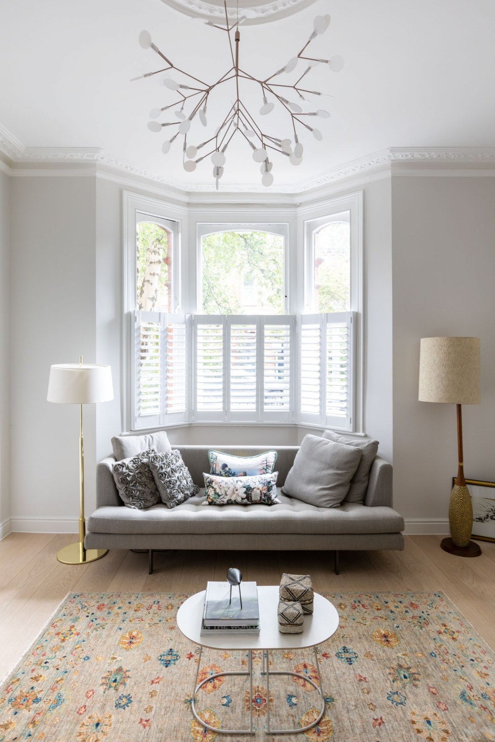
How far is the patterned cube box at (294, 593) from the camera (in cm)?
207.2
